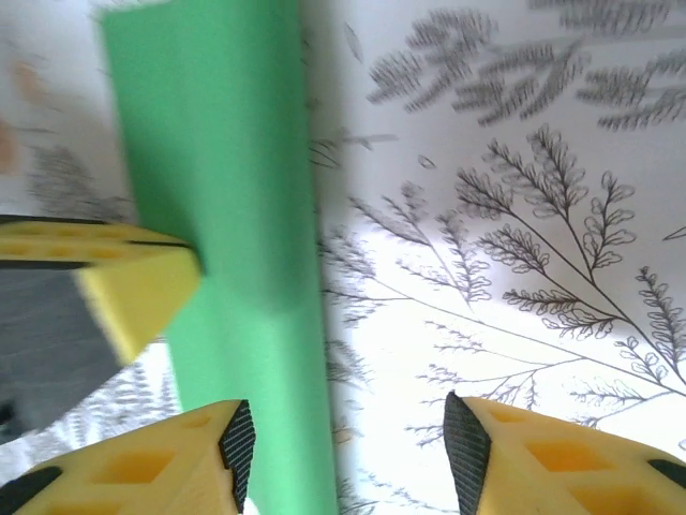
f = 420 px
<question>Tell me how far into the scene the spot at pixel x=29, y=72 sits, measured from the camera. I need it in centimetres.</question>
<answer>16</answer>
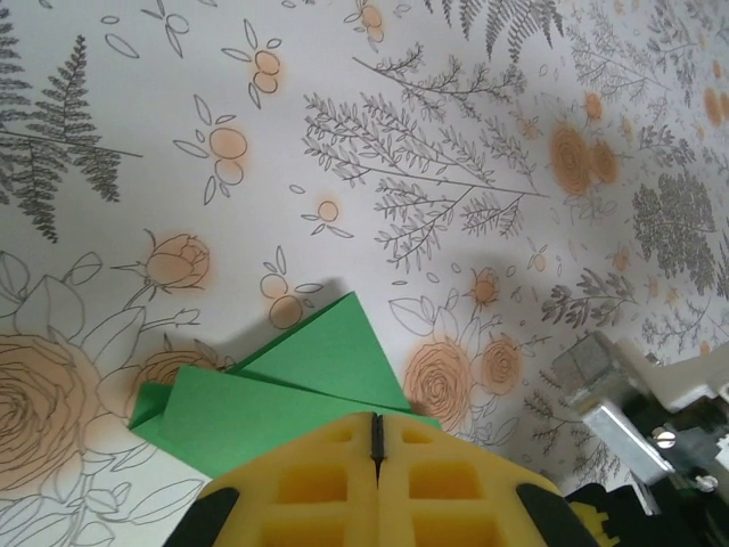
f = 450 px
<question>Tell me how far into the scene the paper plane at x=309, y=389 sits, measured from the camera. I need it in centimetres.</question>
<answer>15</answer>
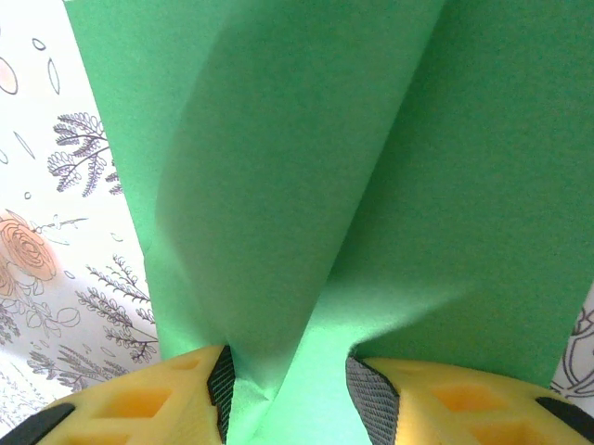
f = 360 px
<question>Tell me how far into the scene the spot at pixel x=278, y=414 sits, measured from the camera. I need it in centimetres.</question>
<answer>11</answer>
